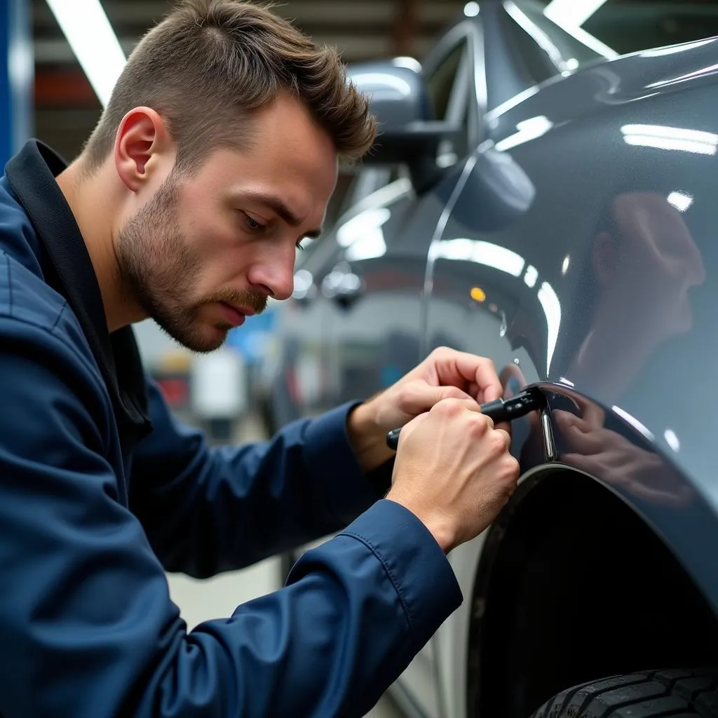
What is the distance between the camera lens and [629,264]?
27.1 inches

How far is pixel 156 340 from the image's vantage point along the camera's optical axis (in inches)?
307

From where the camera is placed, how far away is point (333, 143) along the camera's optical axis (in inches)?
41.3

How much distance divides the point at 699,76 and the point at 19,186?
2.28 feet

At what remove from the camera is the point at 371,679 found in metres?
0.75

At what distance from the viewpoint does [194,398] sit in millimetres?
6043

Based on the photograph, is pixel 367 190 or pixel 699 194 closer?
pixel 699 194

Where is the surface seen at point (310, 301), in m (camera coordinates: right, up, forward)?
(-0.13, 0.16, 2.37)

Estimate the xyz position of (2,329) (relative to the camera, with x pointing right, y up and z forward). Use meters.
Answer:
(-0.29, 0.02, 0.71)

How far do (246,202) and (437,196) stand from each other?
1.33 ft

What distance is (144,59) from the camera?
1.09 m

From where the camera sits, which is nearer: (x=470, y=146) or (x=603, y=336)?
(x=603, y=336)

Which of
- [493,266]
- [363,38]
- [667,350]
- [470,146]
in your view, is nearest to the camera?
[667,350]

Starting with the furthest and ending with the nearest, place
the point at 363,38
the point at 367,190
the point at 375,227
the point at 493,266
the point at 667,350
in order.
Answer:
the point at 363,38, the point at 367,190, the point at 375,227, the point at 493,266, the point at 667,350

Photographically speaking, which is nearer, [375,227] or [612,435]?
[612,435]

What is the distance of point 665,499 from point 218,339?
0.61m

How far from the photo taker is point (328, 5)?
7.77 meters

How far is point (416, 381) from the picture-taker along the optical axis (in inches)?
41.2

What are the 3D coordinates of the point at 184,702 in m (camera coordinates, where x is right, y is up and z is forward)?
(-0.14, -0.27, 0.69)

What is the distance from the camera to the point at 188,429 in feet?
4.55

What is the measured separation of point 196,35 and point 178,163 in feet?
0.63

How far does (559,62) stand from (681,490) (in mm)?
866

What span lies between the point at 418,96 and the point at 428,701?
902 mm
